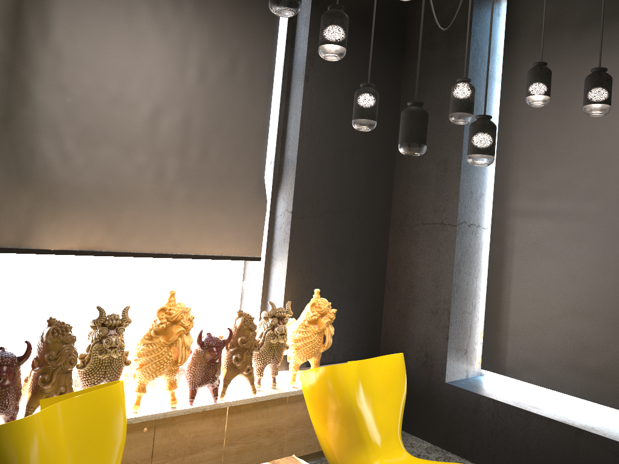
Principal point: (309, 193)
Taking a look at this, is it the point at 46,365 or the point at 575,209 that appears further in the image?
the point at 575,209

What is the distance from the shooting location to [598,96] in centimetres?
259

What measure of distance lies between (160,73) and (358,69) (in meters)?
1.66

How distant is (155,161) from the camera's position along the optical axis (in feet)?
11.6

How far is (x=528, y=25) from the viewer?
4.36 m

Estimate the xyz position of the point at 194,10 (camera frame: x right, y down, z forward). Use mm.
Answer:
(-795, -1262, 3692)

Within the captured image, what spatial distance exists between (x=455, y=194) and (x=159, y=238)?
2265mm

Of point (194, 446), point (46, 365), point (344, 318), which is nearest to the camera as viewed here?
point (46, 365)

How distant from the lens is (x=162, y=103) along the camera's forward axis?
3.55m

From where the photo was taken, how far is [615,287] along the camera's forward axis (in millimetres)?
3661

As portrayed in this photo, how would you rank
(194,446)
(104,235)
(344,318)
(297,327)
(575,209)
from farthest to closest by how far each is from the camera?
(344,318), (575,209), (297,327), (104,235), (194,446)

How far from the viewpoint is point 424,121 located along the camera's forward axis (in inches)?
90.5

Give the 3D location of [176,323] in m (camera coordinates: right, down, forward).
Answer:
(-0.72, 0.70, 2.89)

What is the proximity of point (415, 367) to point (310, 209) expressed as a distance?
156cm

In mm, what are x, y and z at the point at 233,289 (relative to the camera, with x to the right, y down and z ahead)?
(-608, 773, 4287)

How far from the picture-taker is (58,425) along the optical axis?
6.40ft

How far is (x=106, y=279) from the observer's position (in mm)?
3606

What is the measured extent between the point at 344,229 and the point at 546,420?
6.33 feet

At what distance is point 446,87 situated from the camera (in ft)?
14.4

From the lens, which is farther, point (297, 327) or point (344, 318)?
point (344, 318)

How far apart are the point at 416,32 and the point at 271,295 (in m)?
2.59

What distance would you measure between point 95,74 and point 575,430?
371 cm

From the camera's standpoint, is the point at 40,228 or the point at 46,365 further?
the point at 40,228
